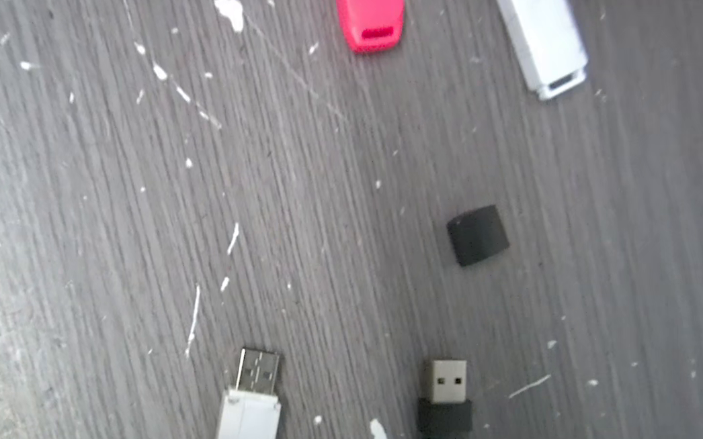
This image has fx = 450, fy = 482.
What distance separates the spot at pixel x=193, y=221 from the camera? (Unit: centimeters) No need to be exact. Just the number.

13

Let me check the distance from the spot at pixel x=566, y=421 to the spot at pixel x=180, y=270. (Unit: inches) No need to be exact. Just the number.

6

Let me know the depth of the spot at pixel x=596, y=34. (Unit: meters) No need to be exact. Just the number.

0.19

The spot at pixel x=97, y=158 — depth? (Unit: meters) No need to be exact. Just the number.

0.13

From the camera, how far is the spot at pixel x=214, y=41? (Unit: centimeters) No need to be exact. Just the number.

14

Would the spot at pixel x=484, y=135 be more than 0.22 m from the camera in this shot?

no

